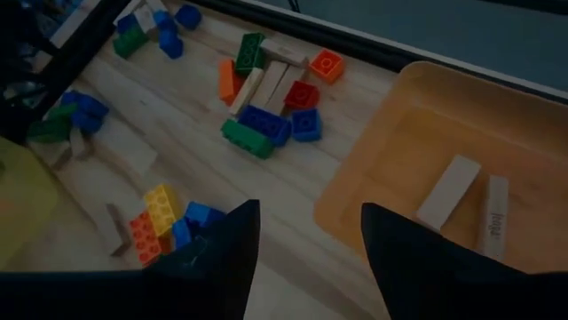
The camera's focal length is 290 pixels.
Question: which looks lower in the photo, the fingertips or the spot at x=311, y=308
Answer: The spot at x=311, y=308

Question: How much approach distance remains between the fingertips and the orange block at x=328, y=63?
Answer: 29.3 cm

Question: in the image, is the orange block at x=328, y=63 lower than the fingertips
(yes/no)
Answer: No

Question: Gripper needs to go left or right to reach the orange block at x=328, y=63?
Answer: Right

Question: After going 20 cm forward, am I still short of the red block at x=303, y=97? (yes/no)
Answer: Yes

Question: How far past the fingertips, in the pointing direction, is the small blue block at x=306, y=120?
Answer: 24.2 cm

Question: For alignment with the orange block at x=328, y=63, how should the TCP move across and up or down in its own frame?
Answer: 4.2 cm right; 4.4 cm up

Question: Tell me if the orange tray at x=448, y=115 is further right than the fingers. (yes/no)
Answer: Yes

